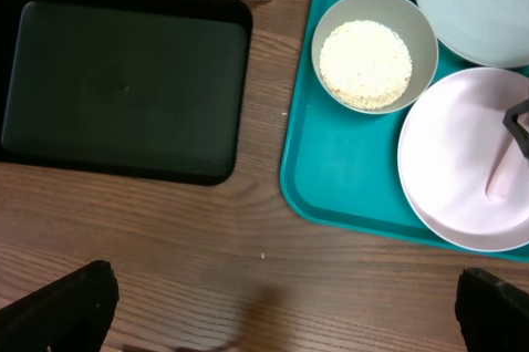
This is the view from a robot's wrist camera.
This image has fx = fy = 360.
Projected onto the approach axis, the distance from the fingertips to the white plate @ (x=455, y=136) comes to 28 centimetres.
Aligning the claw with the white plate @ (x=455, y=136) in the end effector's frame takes 18 centimetres to the right and 8 centimetres down.
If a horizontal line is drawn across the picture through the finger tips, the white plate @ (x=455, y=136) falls above it.
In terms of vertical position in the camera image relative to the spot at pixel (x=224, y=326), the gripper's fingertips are further up.
